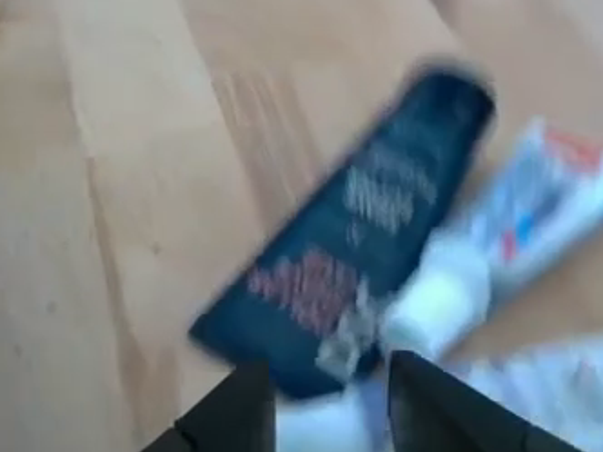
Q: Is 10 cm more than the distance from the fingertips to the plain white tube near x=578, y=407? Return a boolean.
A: True
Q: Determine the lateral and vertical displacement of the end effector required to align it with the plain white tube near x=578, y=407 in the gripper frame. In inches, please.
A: 2.4 right and 0.8 down
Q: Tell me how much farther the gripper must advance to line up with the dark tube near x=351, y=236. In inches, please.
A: 1.9
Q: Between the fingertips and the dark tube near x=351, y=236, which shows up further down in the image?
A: The fingertips
